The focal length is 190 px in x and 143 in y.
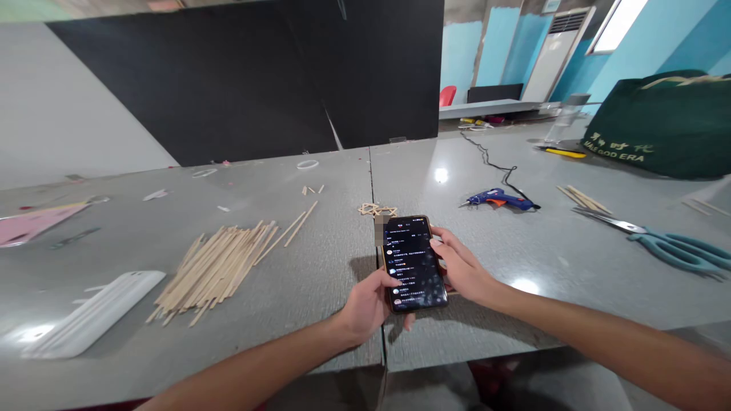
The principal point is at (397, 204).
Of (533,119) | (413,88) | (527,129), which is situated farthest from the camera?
(533,119)

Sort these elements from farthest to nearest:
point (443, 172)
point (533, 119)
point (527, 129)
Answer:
point (533, 119)
point (527, 129)
point (443, 172)

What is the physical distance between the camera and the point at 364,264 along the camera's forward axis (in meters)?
0.351

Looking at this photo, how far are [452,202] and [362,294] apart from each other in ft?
1.142

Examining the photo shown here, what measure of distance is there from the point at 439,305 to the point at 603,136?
0.849 meters

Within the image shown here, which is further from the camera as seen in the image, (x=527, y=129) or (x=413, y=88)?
(x=527, y=129)

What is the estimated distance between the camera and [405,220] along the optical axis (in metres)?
0.285

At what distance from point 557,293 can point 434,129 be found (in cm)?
85.2

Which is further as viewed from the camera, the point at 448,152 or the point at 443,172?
the point at 448,152

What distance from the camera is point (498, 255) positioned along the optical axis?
34.2 centimetres

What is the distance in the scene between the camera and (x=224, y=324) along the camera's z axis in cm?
29.1

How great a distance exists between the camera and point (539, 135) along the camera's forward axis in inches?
31.36

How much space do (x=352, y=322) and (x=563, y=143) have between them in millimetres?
984

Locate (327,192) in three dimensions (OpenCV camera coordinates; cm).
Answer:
(-21.6, -4.9, 57.0)

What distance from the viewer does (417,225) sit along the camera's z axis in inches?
11.16

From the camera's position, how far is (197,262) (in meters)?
0.376

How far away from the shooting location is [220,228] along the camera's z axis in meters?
0.481

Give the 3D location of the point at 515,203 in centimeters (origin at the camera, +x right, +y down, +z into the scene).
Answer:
(27.2, -0.3, 42.8)

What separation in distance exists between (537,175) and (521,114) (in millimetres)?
767

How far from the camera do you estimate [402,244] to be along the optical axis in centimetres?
27.3

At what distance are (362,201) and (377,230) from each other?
245 mm

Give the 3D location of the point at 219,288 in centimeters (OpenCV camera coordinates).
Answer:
(-31.8, 19.9, 33.2)

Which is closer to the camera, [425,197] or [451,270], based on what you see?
[451,270]
